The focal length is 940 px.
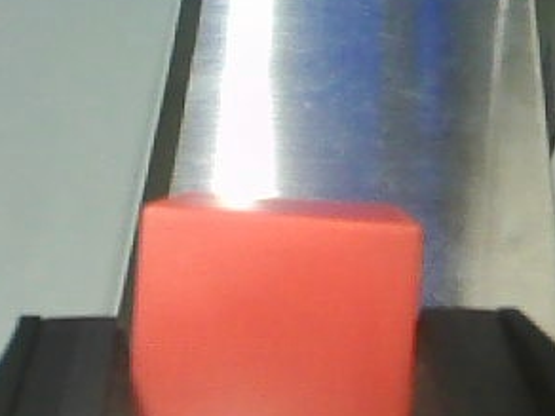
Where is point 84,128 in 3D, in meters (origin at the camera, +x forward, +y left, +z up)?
(0.344, 0.071, 0.029)

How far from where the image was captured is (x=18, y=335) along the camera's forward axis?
0.106m

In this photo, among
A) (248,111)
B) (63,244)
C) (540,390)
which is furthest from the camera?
(248,111)

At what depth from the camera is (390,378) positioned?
0.106 m

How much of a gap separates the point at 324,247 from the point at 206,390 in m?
0.021

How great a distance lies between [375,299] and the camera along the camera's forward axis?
0.105 m

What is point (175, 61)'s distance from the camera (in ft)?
1.187

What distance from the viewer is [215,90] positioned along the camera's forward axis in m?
0.356

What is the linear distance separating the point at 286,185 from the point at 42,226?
0.085 meters

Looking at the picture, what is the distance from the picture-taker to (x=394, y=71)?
0.356m

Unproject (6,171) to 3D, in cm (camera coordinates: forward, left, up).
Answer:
(33.6, 9.7, 1.3)

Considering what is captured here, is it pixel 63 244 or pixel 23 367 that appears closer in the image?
pixel 23 367

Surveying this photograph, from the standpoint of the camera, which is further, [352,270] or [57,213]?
[57,213]

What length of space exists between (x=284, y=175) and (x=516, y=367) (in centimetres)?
23.6

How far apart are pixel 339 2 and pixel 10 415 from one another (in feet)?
1.002

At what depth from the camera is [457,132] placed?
340 mm

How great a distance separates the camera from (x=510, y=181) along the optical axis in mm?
327

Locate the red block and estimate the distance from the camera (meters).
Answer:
(272, 354), 0.106 meters
